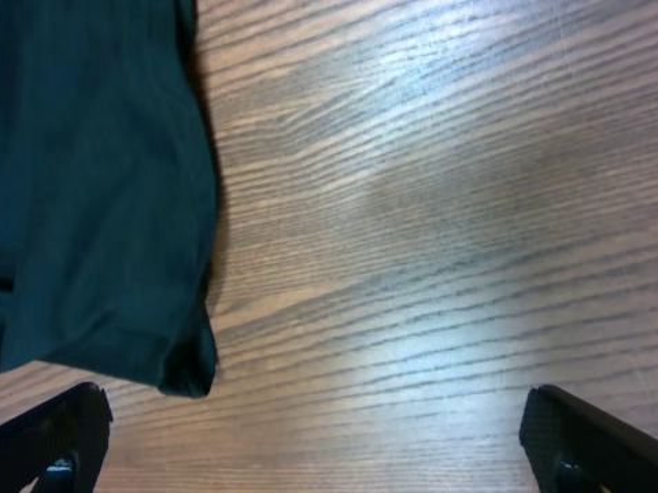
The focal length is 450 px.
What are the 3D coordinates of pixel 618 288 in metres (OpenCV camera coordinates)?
(0.129, 0.019, 0.200)

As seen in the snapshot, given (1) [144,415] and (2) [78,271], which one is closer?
(2) [78,271]

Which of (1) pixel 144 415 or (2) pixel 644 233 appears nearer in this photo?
(2) pixel 644 233

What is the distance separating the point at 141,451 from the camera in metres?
0.333

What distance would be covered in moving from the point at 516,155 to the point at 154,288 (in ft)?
0.697

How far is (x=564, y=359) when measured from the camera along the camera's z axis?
218 mm

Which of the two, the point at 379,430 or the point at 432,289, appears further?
the point at 379,430

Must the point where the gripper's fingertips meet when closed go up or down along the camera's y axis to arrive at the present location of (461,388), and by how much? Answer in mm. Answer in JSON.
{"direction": "down", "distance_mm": 41}

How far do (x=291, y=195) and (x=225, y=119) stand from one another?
5.2 cm

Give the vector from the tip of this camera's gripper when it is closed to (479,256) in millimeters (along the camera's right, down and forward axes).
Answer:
(74, -30, 119)

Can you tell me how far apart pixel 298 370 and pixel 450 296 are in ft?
0.335

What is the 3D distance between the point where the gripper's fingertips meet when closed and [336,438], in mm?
198

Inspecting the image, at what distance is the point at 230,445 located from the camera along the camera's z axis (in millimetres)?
304

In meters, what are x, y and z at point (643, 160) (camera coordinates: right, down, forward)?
(0.127, -0.035, 0.182)

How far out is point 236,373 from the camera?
0.280m

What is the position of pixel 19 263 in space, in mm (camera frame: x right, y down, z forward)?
(-213, 12, 298)

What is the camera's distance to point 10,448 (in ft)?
0.212

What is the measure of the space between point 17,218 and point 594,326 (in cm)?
34.5

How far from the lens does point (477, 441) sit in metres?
0.246

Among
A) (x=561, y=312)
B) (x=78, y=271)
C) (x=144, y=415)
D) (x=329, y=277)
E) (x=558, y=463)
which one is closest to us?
(x=558, y=463)

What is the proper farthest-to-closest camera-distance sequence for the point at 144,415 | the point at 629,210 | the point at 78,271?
the point at 144,415 > the point at 78,271 > the point at 629,210

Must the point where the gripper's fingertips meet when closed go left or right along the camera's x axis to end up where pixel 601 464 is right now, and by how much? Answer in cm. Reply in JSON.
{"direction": "right", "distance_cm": 4.7}

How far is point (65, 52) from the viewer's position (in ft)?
0.790

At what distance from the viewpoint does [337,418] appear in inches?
10.58

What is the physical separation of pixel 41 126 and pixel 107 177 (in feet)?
0.173

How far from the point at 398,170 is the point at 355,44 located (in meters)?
0.060

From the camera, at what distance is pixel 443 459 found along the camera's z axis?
256 millimetres
